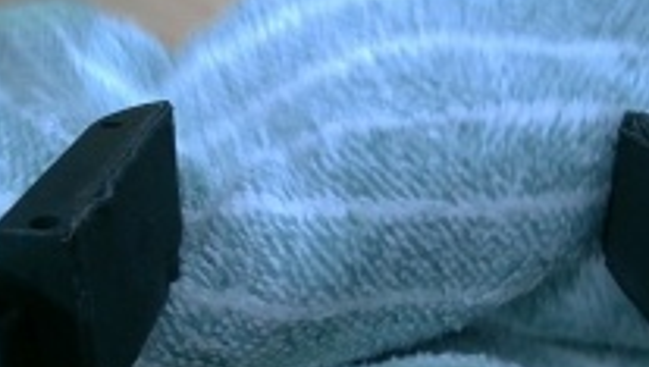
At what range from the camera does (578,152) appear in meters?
0.092

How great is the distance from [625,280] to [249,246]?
0.163 feet

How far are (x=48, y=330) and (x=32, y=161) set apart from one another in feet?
0.202

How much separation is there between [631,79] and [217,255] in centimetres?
6.4

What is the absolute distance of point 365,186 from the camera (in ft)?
0.295

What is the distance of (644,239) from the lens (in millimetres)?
86

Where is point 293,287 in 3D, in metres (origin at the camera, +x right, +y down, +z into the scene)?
(-0.004, 0.013, 0.090)

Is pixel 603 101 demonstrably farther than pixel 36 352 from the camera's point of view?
Yes

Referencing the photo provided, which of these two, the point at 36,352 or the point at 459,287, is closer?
the point at 36,352

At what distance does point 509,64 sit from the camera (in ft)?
0.319

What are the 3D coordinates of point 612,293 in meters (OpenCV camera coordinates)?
(0.040, 0.015, 0.095)

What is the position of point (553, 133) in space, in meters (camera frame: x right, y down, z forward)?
(0.031, -0.007, 0.091)

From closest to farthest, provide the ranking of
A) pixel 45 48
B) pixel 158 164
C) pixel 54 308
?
pixel 54 308
pixel 158 164
pixel 45 48

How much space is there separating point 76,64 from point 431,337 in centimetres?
9.8

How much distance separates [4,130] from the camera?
125 millimetres

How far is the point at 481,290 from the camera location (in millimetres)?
93

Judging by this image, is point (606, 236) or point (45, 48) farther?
point (45, 48)

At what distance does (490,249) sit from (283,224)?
0.028 metres

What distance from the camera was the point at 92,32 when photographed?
156 millimetres

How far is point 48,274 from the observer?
66 millimetres

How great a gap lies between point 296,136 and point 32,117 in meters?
0.063

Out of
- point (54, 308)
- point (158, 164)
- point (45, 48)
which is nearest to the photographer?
point (54, 308)

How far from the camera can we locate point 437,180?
0.295 ft
